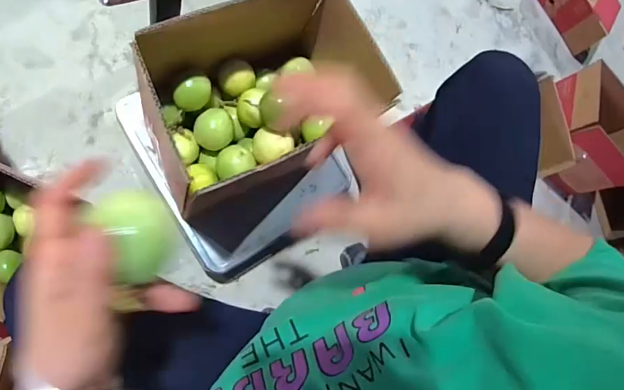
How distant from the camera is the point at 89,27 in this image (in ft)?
2.418

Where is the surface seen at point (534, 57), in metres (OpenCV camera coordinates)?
(0.707, -0.369, 1.135)

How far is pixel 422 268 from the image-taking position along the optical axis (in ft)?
1.320

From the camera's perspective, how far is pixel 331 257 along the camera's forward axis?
0.826 m

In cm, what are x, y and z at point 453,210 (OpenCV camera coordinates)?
(9.4, 1.3, 27.1)

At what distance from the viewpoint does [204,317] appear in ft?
1.379

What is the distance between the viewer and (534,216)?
0.974ft

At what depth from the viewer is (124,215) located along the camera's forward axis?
0.224 m

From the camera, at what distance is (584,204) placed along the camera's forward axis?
44.47 inches

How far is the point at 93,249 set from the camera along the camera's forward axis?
19.4cm

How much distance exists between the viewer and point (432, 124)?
1.644 feet

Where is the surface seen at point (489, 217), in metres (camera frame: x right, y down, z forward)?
(0.125, 0.019, 0.281)
